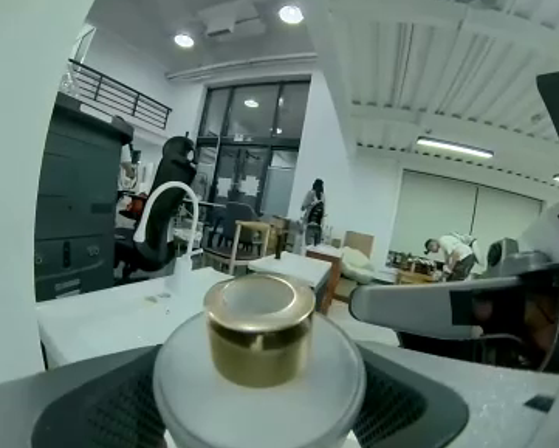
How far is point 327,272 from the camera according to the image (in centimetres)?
158.4

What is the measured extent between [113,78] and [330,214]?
21.437ft

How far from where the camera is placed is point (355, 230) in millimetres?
5275

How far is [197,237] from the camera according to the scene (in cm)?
192.2

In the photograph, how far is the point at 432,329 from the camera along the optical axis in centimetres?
13.0

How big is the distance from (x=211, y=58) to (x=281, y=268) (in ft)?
22.965

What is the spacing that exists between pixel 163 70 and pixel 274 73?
359.2cm

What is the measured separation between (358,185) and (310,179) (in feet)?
3.687

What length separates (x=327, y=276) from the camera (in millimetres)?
1694

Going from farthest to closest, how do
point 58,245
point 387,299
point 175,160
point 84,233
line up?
point 175,160
point 84,233
point 58,245
point 387,299

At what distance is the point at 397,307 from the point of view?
0.145 meters

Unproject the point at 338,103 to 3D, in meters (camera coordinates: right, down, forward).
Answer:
(0.836, -1.692, 3.067)

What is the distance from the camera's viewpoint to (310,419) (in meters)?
0.064

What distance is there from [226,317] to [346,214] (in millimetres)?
5473

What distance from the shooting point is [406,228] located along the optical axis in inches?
199.33

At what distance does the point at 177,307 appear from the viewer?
24.67 inches

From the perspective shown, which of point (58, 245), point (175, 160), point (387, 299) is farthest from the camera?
point (175, 160)

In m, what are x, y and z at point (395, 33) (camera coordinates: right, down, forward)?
(1.093, -1.756, 1.728)

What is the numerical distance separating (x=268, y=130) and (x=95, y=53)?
489.0cm

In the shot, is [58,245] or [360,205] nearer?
[58,245]

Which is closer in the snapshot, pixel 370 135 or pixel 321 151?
pixel 370 135

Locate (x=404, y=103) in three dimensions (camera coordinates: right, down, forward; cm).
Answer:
(179.3, -171.8, 295.8)

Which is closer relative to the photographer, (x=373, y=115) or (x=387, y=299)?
(x=387, y=299)
